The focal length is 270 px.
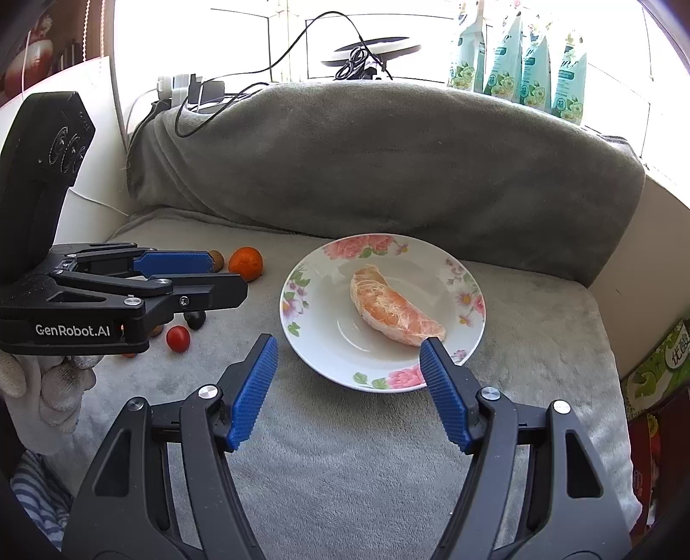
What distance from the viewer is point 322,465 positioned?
143 millimetres

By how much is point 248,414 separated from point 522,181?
0.292 meters

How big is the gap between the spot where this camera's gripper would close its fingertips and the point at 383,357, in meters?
0.087

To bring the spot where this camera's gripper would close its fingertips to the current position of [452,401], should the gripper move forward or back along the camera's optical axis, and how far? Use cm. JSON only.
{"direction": "back", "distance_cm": 5.3}

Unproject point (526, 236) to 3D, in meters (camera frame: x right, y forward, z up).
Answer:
(0.208, 0.254, 0.042)

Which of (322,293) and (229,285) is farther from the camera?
(322,293)

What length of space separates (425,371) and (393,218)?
22.7 cm

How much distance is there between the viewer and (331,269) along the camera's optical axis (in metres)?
0.270

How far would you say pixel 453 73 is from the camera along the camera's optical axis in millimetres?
303

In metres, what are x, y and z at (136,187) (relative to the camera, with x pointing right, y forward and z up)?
(-0.411, 0.379, 0.166)

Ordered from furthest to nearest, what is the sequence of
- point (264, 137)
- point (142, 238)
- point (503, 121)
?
point (142, 238) > point (264, 137) > point (503, 121)

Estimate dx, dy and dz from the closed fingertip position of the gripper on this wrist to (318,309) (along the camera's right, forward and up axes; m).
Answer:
(-0.027, 0.107, 0.003)

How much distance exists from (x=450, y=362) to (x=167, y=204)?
520mm

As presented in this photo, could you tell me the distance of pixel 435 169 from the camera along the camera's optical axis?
9.72 inches

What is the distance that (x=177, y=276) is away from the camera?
10.8 cm

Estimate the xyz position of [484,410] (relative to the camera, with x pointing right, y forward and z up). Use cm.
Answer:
(4.3, 6.7, -4.3)

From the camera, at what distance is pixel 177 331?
20.9 centimetres

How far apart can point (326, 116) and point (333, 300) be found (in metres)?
0.186

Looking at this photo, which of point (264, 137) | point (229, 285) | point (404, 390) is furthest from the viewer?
point (264, 137)

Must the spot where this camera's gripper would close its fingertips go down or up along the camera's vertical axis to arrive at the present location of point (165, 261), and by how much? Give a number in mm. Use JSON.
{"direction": "up", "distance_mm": 44}

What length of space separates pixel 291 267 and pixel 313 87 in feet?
0.673

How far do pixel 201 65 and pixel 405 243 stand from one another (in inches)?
32.62

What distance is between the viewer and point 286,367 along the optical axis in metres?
0.206

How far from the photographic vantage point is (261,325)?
24.0cm

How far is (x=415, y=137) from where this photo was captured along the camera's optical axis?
232mm

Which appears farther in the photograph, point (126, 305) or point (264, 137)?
point (264, 137)

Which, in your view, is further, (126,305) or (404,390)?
(404,390)
